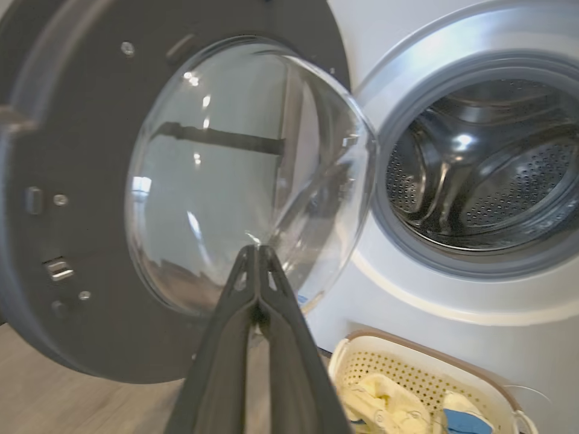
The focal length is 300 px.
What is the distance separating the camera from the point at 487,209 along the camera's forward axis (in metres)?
0.72

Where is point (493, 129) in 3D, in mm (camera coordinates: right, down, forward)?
(430, -186, 653)

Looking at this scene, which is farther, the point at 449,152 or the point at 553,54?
the point at 449,152

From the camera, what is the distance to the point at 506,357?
1.764 feet

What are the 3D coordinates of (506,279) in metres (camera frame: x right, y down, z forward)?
(0.351, 0.101, 0.506)

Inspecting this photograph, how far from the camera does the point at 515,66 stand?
393 millimetres

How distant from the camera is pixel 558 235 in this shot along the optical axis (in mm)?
460

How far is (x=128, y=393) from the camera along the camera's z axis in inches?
23.27

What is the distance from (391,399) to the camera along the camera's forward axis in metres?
0.52

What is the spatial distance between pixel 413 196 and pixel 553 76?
415 mm

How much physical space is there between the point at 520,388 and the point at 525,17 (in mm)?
590

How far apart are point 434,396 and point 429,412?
0.110ft

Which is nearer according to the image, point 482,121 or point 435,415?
point 435,415

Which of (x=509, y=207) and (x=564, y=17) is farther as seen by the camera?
(x=509, y=207)

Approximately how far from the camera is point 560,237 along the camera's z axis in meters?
0.46

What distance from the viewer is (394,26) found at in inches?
16.42

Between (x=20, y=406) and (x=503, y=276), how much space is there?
0.93 metres
